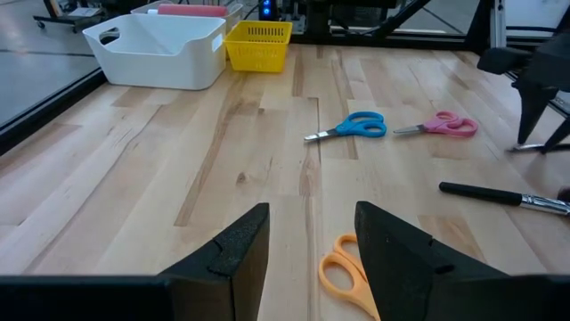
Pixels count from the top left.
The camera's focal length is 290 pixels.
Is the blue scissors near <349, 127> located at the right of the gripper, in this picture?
Yes
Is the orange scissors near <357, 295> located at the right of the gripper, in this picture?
Yes
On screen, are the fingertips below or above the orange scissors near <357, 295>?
Above
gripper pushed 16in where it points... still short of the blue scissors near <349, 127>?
No
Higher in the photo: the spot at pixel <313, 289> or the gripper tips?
The gripper tips
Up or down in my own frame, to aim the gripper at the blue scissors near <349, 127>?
Down
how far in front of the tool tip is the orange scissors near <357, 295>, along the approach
5.9cm
